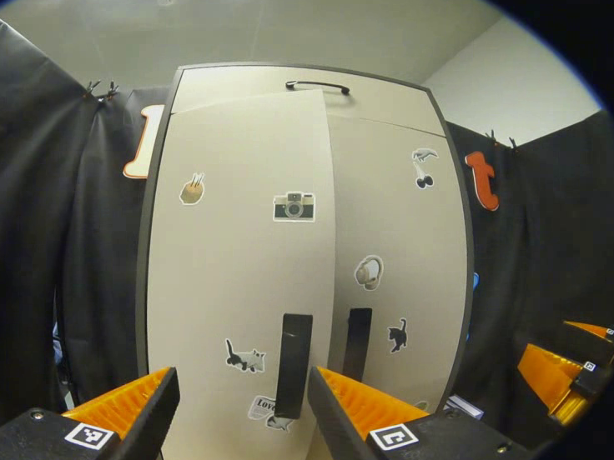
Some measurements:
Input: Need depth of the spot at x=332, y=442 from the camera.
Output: 78 millimeters
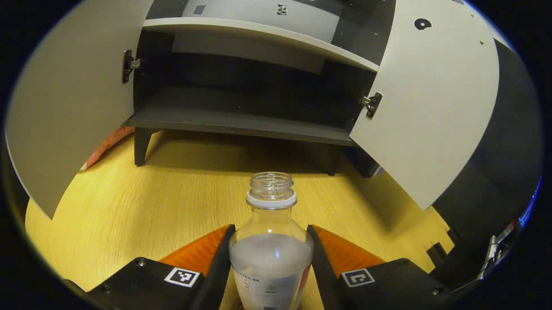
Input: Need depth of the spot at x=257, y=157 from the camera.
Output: 436 millimeters
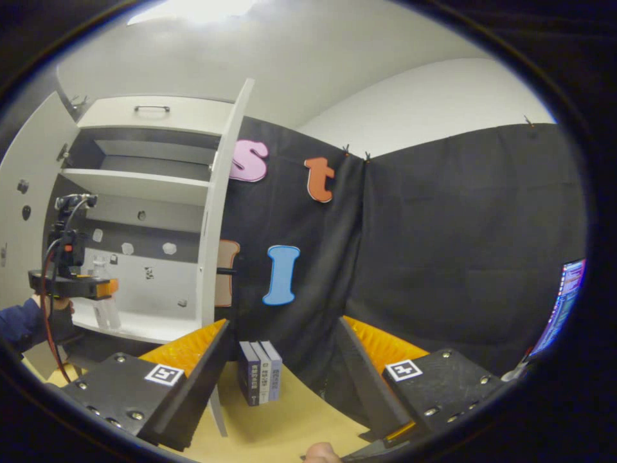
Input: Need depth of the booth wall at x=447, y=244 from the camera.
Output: 652 millimeters
